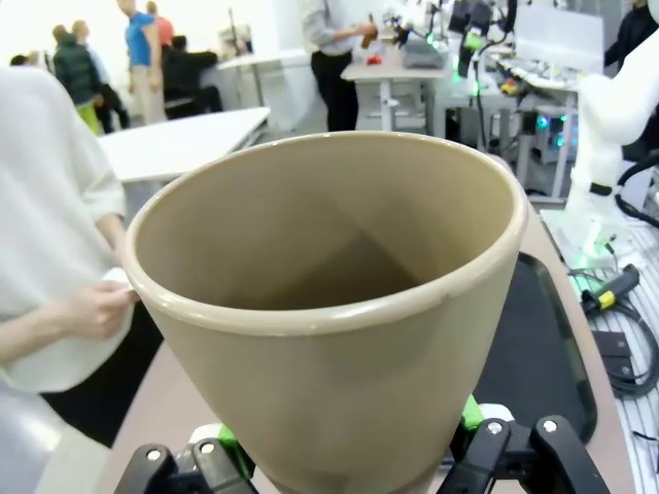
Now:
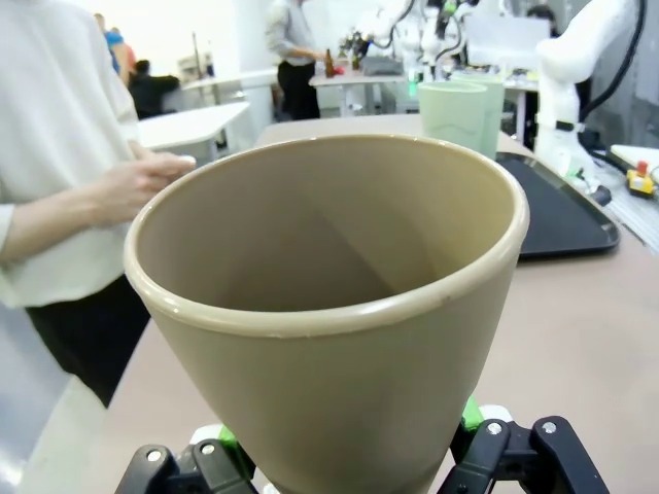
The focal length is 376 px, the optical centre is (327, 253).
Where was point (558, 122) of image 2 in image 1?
[593, 185]
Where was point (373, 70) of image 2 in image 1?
[410, 62]
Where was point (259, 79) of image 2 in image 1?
[301, 59]
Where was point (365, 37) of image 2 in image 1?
[403, 25]
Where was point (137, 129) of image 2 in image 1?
[119, 194]
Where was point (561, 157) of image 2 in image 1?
[592, 224]
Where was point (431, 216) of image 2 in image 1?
moved
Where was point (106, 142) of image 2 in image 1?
[76, 236]
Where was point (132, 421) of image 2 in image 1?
out of view
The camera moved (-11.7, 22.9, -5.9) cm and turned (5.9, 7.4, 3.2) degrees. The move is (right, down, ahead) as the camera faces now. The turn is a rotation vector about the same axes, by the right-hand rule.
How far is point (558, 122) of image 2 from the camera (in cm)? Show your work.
Match in image 1: (593, 185)
Lens distortion: too large to triangulate
Depth by eye ≈ 79.1 cm
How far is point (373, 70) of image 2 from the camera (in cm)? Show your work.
Match in image 1: (410, 62)
Lens distortion: too large to triangulate
Depth by eye ≈ 215.3 cm
